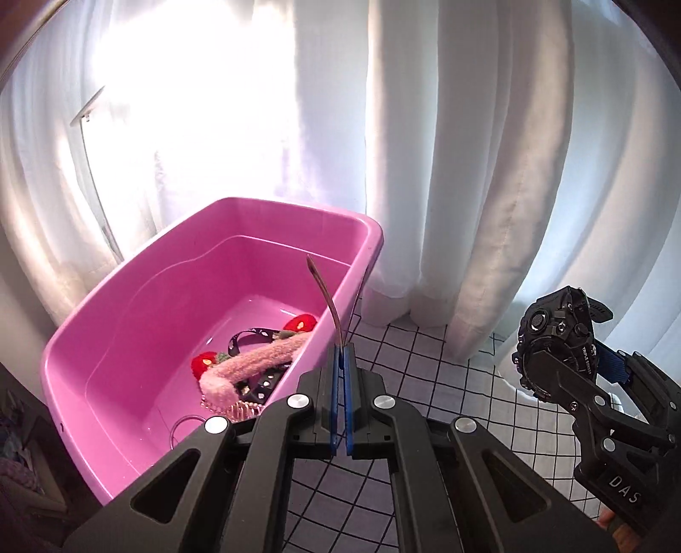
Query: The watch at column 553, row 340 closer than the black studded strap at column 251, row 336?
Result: Yes.
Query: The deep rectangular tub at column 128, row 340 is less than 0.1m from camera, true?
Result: No.
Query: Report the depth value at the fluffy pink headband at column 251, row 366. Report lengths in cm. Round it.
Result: 32cm.
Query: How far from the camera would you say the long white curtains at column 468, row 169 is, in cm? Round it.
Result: 23cm.
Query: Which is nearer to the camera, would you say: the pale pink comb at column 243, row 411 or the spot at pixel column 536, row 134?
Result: The spot at pixel column 536, row 134.
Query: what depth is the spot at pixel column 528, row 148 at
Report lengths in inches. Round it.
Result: 7in.
